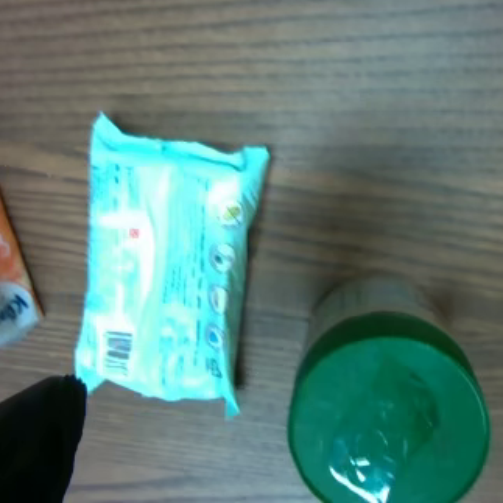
**Question:** fingertips to the teal wipes packet at (175,190), forward component along the tool axis only? Tell me briefly.
**Answer:** 0.127 meters more.

**Question:** is the teal wipes packet at (175,190) on the gripper's right side
(yes/no)
**Answer:** No

